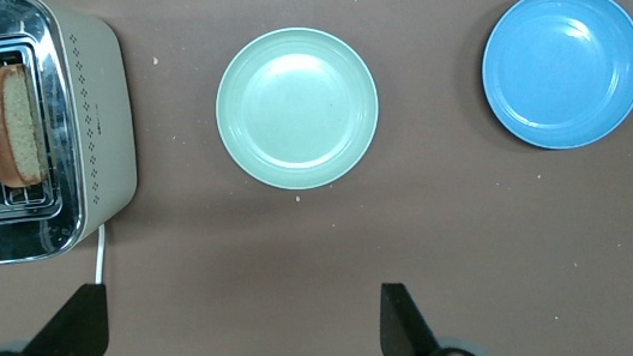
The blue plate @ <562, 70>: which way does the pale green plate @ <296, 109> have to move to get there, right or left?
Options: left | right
right
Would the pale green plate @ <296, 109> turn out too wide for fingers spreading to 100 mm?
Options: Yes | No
Yes
